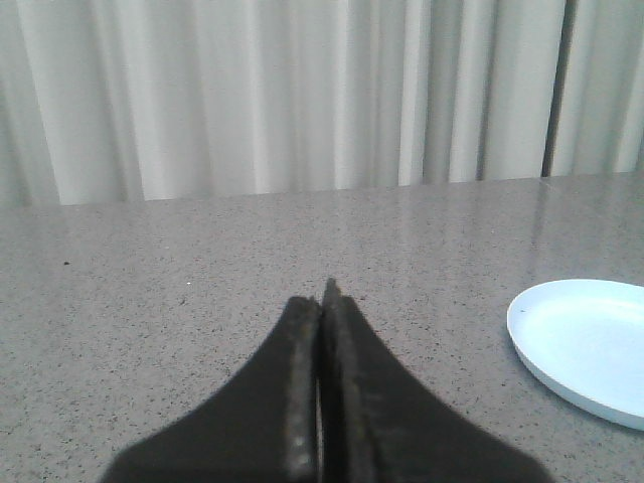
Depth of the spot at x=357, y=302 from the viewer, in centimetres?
Looks like 48.9 centimetres.
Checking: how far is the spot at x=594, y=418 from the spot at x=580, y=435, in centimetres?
Somewhere around 2.2 centimetres.
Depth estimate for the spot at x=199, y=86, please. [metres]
It's roughly 0.740 metres from the lens.
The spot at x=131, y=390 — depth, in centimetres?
The depth is 38.3 centimetres.
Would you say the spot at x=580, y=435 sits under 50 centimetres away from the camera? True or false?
True
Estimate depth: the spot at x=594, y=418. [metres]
It's 0.345 metres away.
